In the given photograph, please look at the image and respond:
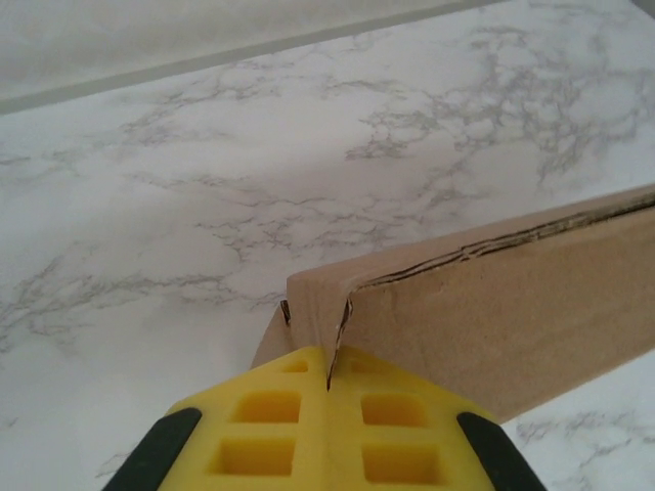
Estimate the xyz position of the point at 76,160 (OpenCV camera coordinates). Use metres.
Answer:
(-0.223, -0.075, 0.355)

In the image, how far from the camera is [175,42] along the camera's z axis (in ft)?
1.414

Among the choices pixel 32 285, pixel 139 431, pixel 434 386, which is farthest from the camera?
pixel 32 285

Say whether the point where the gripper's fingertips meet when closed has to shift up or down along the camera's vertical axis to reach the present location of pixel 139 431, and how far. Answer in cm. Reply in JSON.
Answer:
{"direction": "down", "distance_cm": 9.3}

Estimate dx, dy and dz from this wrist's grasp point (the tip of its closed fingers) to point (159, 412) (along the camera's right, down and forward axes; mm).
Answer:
(-113, 83, 171)

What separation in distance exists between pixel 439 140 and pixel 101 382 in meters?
0.367

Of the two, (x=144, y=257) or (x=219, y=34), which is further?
(x=219, y=34)

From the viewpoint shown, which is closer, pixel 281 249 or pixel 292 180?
pixel 281 249

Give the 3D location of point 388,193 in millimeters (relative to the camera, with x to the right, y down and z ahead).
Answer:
(58, -47, 375)

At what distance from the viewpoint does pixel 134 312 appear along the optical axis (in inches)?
11.65

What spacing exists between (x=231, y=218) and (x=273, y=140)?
0.096 m

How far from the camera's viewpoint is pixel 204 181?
0.358 metres

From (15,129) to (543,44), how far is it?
2.006 feet

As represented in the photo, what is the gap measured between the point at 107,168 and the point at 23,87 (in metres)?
0.142

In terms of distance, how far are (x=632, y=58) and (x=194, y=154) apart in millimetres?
576

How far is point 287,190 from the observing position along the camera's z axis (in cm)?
36.3

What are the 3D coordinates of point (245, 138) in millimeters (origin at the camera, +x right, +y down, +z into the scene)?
(-78, -102, 387)

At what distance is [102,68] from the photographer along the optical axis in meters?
0.414

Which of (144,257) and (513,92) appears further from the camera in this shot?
(513,92)

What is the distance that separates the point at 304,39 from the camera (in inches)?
18.71

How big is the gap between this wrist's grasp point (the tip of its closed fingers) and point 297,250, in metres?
0.243

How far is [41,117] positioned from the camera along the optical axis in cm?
37.4

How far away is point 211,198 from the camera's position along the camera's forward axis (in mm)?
350

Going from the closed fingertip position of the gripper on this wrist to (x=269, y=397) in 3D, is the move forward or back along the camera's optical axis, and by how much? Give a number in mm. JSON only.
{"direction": "back", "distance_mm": 24}

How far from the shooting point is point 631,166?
430 mm

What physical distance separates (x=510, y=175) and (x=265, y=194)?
245 mm

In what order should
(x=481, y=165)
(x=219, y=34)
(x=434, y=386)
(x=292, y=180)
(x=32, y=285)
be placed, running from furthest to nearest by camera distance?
(x=219, y=34) > (x=481, y=165) > (x=292, y=180) > (x=32, y=285) > (x=434, y=386)
